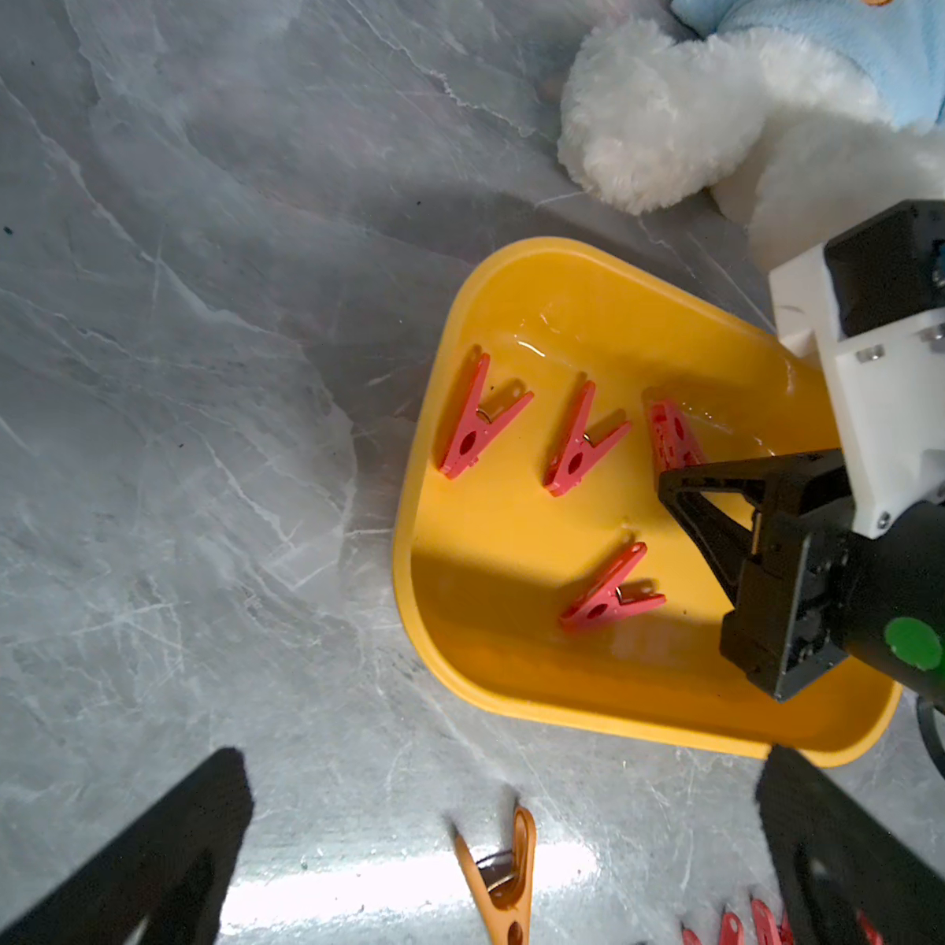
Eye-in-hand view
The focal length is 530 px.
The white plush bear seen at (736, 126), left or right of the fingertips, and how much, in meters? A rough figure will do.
right by 0.10 m

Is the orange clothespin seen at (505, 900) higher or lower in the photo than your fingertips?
lower

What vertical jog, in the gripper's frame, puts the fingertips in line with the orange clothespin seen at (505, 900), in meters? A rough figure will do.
down by 0.16 m

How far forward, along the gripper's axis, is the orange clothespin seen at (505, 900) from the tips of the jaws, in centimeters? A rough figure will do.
6 cm

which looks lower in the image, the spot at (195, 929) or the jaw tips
the spot at (195, 929)

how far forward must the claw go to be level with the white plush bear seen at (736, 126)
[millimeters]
225 mm

